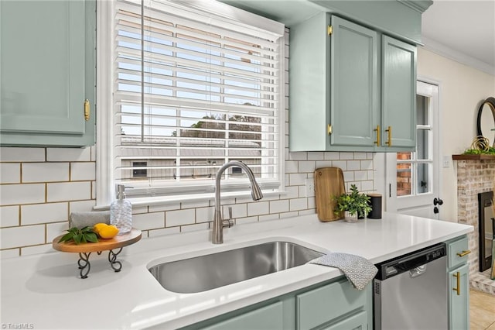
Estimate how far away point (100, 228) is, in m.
1.192
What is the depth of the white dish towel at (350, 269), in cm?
129.3
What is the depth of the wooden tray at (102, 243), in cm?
112.3
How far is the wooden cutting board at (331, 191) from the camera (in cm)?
217.2
